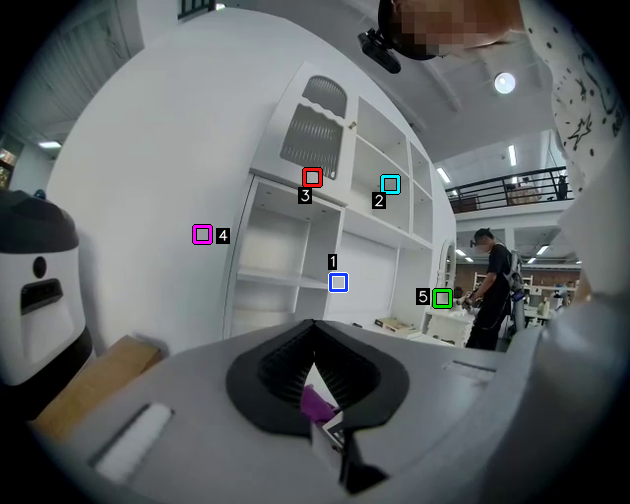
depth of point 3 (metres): 0.379
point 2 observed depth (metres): 0.744
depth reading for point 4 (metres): 0.468
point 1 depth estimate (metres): 0.735
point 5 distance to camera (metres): 1.324
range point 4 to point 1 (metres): 0.635
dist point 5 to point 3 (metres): 1.890
